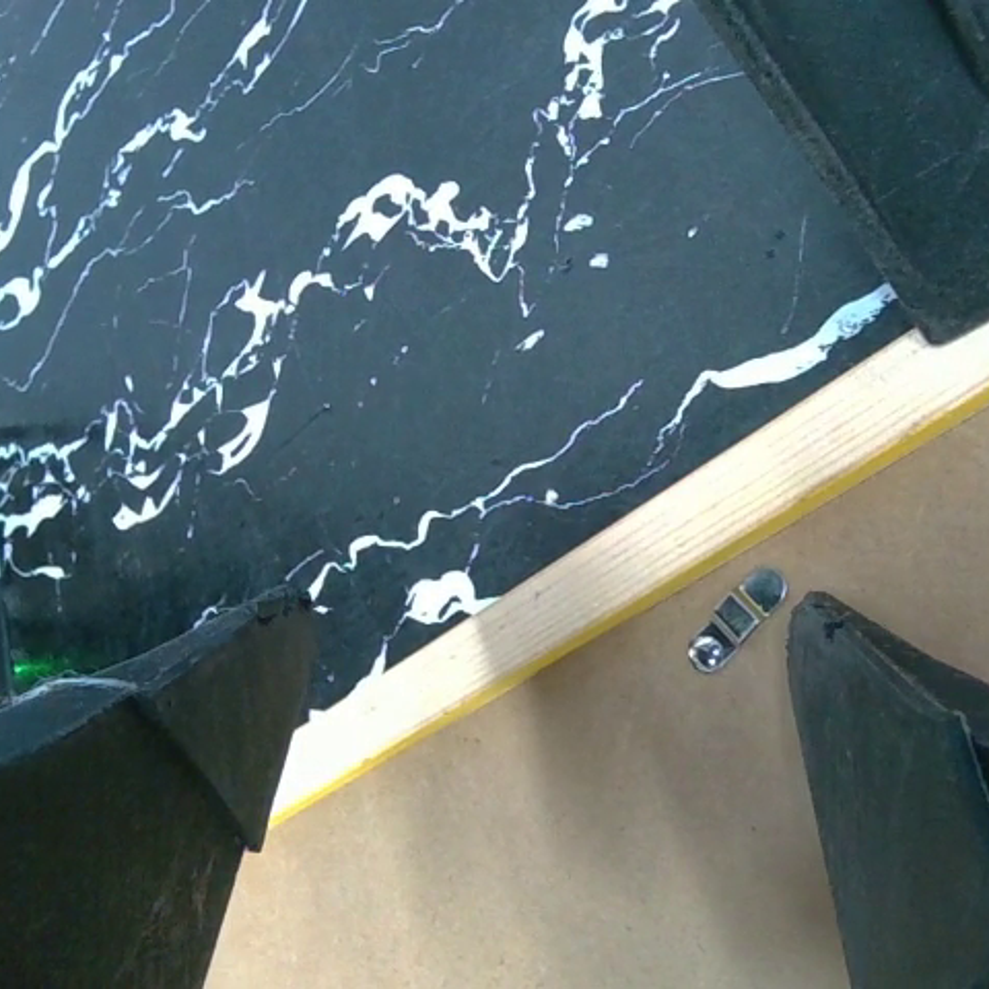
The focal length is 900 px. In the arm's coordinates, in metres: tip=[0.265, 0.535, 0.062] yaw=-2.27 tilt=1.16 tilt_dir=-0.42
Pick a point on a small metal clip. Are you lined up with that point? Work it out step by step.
Small metal clip: pixel (748, 606)
Going straight down, the gripper lands at: (628, 619)
Error right in the picture ≈ 0.026 m
Error up in the picture ≈ 0.001 m
Picture right, in the arm's axes = (cos(yaw), sin(yaw)) = (cos(-2.27), sin(-2.27)) = (-0.644, -0.765)
Picture up, in the arm's axes = (-sin(yaw), cos(yaw)) = (0.765, -0.644)
Move = error right × picture right + error up × picture up = 0.026 × (-0.644, -0.765) + 0.001 × (0.765, -0.644) = (-0.016, -0.021) m
New position = tip + move = (0.265, 0.535) + (-0.016, -0.021) = (0.249, 0.514) m
Length of the move = √((-0.016)² + (-0.021)²) = 0.026 m
Lined up (within 0.02 m)? 0.026 ≥ 0.02, so no
